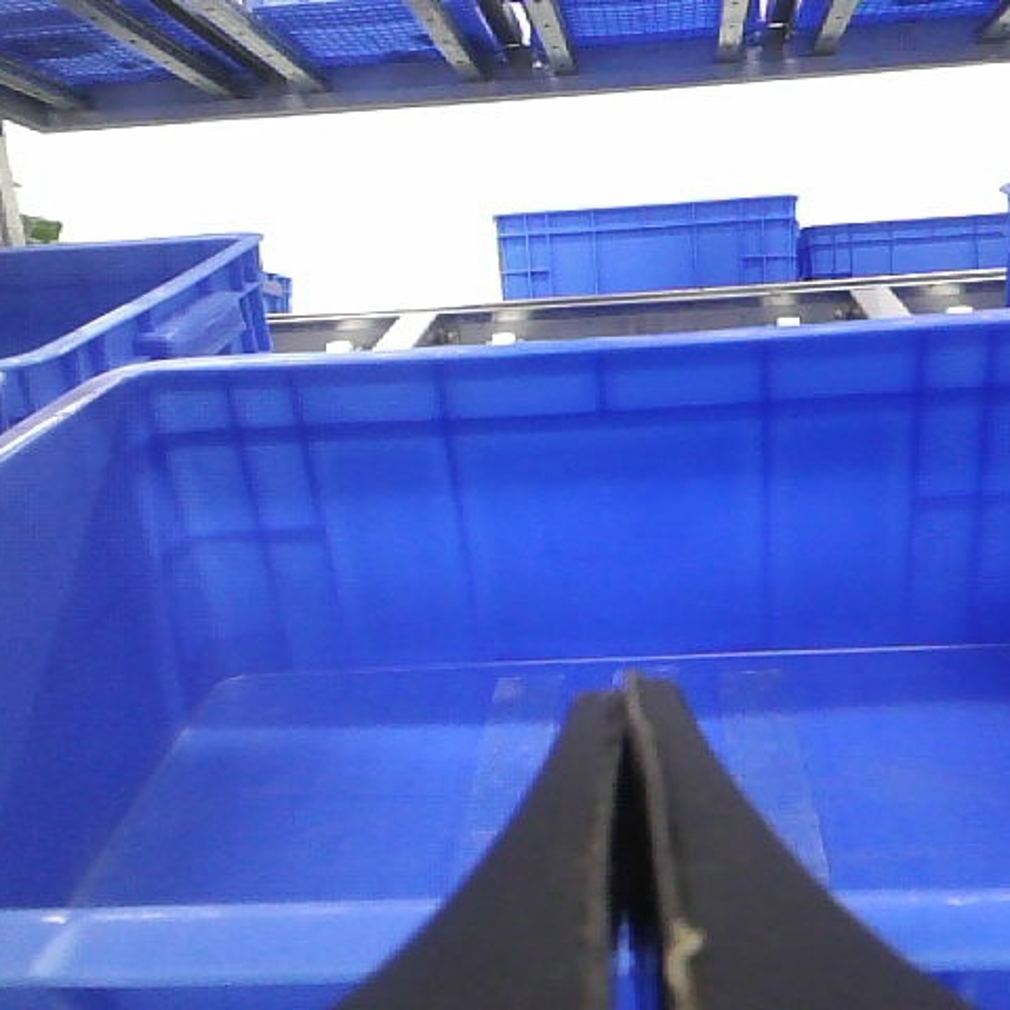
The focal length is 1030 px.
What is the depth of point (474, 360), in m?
0.43
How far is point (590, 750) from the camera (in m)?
0.10
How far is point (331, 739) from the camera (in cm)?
44.5
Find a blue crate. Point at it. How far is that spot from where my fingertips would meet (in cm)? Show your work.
Where the fingertips would meet: pixel (626, 762), depth: about 11.7 cm
Blue crate: pixel (712, 243), depth: about 133.0 cm
Forward = object depth - fingertip depth = 133.0 - 11.7 = 121.3 cm
Right of the fingertips: about 11.8 cm
Down from the fingertips: about -34.1 cm
Distance = sqrt(forward^2 + right^2 + down^2) = sqrt(121.3^2 + 11.8^2 + (-34.1)^2) = 126.6 cm
